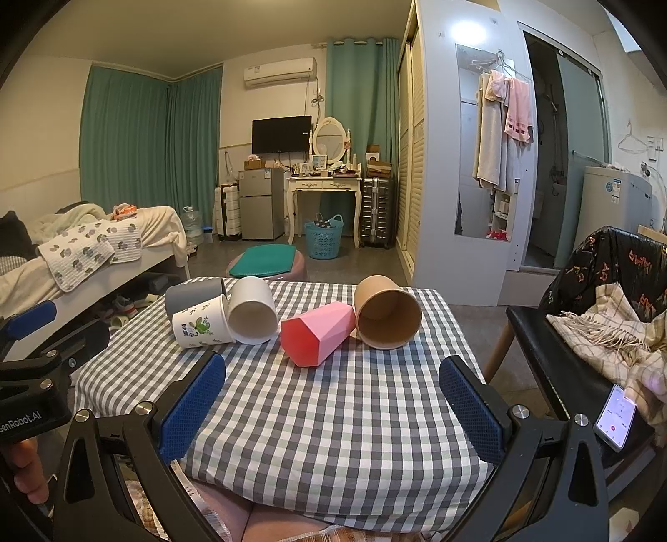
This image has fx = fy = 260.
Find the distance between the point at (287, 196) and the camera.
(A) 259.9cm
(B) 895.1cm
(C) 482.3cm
A
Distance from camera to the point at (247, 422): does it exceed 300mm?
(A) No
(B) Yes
A
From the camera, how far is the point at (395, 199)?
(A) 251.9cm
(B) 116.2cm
A
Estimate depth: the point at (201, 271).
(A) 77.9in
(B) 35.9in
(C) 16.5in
A
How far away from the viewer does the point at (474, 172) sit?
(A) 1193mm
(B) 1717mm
A
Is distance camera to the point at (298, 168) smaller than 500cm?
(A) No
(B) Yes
B
